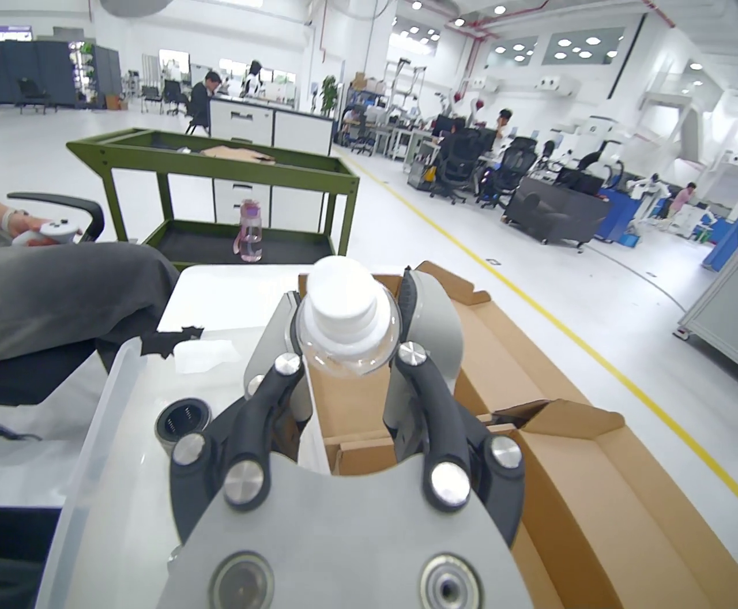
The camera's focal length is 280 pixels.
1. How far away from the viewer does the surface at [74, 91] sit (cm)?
435.4 centimeters
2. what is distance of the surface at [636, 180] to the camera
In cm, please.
358.4 centimeters
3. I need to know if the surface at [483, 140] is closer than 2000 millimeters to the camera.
no
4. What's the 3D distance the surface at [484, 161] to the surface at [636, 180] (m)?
2.190 meters
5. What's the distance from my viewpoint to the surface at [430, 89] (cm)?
651.2 centimeters
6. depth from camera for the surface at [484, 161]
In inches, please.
178.7 inches
